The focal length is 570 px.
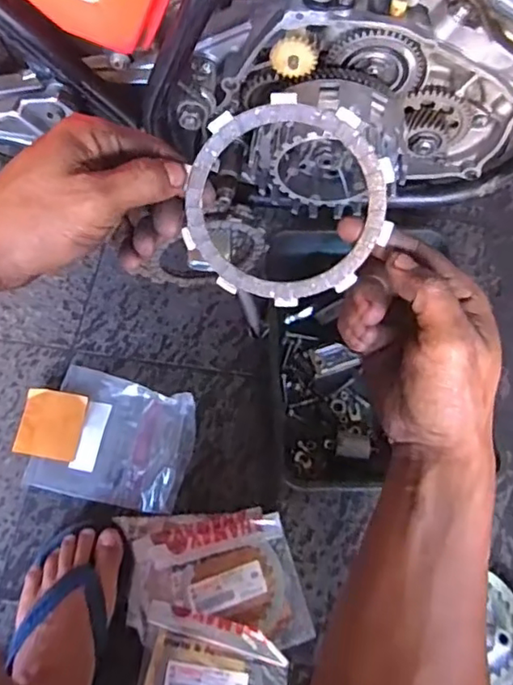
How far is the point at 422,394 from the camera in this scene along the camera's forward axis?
1.056ft

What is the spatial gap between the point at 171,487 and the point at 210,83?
18.30 inches

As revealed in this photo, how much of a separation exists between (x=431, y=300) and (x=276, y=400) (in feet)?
1.571

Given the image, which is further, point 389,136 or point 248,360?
point 248,360

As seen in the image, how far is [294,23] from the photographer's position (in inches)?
15.21

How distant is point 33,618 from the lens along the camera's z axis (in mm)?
643

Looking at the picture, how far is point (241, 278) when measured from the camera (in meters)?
0.342

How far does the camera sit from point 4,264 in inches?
10.65

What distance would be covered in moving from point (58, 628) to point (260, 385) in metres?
0.343

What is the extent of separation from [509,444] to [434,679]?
50.9 centimetres

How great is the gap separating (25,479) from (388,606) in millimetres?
532

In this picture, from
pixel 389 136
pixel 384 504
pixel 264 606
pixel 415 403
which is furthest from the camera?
pixel 264 606

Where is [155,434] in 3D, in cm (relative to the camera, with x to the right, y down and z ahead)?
(-12.5, 10.6, 73.1)

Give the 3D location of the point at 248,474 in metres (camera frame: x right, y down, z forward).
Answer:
(-0.012, 0.154, 0.752)

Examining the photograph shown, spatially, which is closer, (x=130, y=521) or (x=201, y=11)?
(x=201, y=11)

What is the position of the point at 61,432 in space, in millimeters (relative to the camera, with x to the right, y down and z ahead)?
(-251, 109, 754)

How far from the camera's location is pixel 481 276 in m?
0.855

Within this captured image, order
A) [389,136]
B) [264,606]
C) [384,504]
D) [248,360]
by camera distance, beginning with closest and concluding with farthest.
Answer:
[384,504]
[389,136]
[264,606]
[248,360]

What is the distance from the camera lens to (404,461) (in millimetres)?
355

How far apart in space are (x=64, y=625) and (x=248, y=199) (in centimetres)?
46.2

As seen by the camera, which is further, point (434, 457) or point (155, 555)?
point (155, 555)

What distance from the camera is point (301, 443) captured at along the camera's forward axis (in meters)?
0.757

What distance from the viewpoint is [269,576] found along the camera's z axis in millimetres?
706
